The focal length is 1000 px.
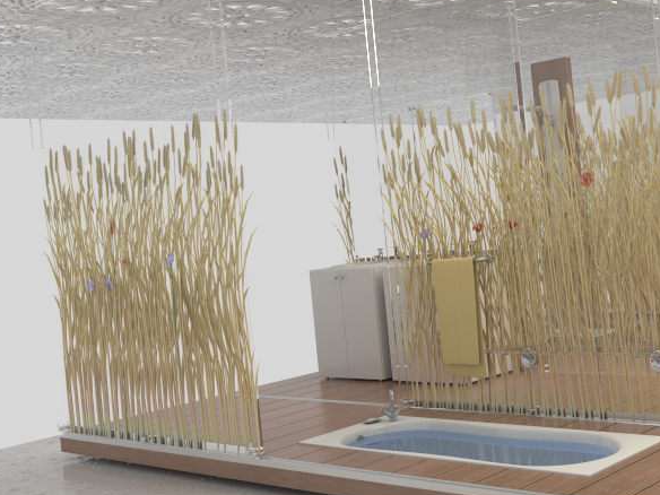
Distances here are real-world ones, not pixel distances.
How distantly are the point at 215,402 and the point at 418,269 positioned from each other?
141 cm

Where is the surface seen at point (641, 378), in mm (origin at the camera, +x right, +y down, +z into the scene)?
(1498, 628, 4794)

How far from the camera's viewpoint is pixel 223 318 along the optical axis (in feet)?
16.4

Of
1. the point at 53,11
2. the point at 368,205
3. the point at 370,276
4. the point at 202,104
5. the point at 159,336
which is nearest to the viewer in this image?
the point at 202,104

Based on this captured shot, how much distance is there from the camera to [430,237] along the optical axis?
18.5 feet

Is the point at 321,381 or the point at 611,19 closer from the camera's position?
the point at 611,19

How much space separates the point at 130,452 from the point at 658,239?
3.10 meters

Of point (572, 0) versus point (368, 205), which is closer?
point (572, 0)

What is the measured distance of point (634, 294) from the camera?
15.7 feet

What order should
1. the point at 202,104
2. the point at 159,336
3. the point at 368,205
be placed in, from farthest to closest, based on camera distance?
the point at 368,205, the point at 159,336, the point at 202,104

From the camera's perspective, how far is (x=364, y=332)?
701 cm

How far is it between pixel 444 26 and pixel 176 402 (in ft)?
8.17

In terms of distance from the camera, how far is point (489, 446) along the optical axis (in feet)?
16.0

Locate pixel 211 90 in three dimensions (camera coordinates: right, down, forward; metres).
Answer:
(-0.58, -0.77, 4.94)

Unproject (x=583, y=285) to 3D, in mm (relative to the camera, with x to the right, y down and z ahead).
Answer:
(1268, 189, 4975)

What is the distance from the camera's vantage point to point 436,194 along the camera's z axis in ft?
18.3

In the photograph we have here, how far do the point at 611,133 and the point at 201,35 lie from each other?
207 cm

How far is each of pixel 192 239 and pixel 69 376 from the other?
1512mm

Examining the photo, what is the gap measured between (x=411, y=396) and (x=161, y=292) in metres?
1.58

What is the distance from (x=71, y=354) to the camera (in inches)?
238

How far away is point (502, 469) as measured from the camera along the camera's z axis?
425 centimetres

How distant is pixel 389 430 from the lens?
5.46 meters

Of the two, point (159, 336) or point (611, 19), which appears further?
point (159, 336)
